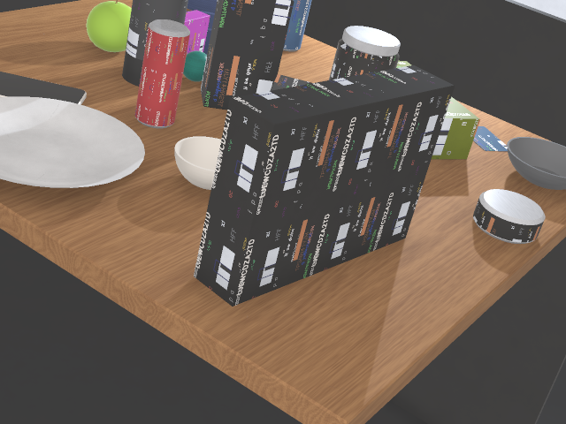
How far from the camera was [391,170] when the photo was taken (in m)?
1.017

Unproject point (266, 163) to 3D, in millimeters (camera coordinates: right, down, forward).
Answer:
(-15, -43, 848)

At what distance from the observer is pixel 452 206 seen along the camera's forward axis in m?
1.228

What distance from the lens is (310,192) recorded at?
923 millimetres

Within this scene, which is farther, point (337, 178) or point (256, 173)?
point (337, 178)

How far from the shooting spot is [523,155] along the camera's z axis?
140.0cm

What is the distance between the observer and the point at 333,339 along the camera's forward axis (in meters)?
0.911

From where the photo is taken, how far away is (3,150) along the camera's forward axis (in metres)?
1.089

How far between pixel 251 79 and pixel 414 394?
970mm

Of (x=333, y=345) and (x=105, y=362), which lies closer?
(x=333, y=345)

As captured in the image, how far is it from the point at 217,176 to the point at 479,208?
0.425 m

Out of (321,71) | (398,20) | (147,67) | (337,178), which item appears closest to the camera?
(337,178)

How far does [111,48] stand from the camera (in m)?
1.416

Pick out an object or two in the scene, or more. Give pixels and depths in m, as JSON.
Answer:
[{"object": "card", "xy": [488, 140], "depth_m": 1.458}, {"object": "ball", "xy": [195, 65], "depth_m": 1.381}]

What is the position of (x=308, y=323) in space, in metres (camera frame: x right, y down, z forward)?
(0.025, 0.110, 0.925)

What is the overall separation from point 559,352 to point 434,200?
0.721 meters

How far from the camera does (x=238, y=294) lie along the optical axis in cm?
91.9

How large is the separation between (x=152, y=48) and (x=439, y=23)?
738 mm
